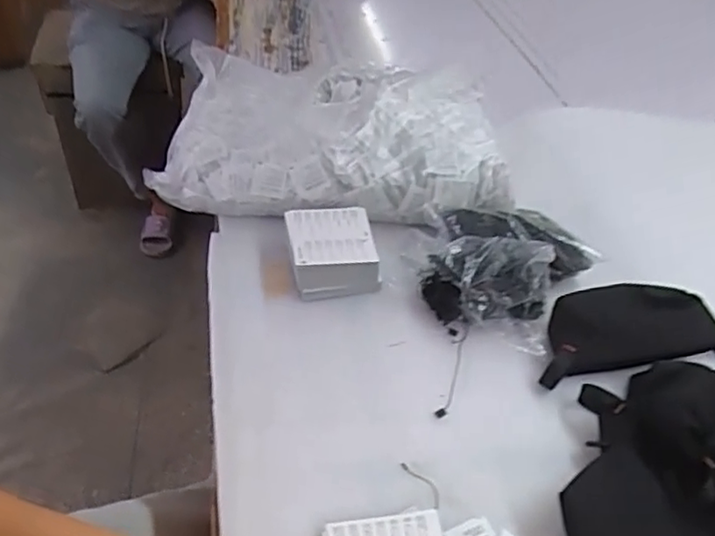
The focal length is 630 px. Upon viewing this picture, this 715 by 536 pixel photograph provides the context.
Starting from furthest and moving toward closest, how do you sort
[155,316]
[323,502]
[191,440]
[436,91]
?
1. [155,316]
2. [191,440]
3. [436,91]
4. [323,502]

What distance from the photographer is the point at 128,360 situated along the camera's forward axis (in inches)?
62.66

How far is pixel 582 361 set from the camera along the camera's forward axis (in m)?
0.63

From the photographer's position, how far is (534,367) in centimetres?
63.3

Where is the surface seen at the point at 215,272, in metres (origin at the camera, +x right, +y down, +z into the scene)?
(-0.158, 0.005, 0.698)

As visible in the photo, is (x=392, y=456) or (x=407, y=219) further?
(x=407, y=219)

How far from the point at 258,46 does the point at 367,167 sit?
1.913ft

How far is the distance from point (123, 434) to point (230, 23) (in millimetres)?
969

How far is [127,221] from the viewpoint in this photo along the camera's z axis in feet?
6.26

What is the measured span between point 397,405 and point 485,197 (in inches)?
12.00

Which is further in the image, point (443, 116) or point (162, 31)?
point (162, 31)

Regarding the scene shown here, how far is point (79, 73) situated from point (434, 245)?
129.6 centimetres

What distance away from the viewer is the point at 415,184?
0.76 m

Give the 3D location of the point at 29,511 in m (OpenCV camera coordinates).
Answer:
(-0.189, 0.140, 0.362)

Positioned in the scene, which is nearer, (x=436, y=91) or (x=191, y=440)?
(x=436, y=91)

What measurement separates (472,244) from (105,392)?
1.20m

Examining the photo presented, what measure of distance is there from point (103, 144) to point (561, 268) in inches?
52.11

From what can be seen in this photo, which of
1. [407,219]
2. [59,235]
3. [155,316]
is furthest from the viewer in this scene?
[59,235]

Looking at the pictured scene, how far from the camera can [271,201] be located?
2.429ft

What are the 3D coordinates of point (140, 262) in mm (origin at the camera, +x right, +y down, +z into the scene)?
(-629, -17, 1820)

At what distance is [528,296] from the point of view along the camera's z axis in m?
0.65

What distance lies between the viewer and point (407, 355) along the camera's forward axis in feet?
2.09

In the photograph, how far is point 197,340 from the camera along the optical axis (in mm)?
1595
